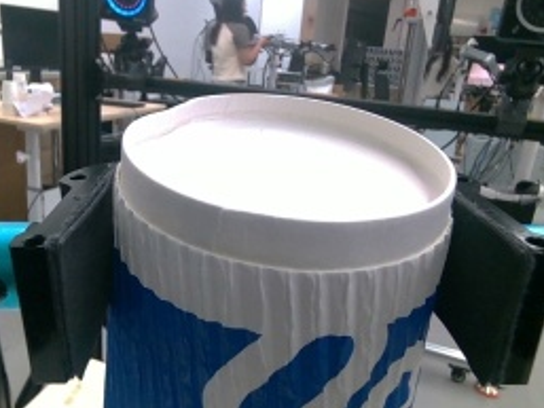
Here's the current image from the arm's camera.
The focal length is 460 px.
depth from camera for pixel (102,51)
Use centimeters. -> 114.0 centimeters.
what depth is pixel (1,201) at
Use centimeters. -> 221.3 centimeters.
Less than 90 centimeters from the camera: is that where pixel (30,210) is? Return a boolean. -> False
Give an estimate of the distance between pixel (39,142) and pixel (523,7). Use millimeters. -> 1797 millimeters.
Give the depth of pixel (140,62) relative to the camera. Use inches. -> 44.2 inches.
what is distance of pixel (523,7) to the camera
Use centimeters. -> 77.0 centimeters.
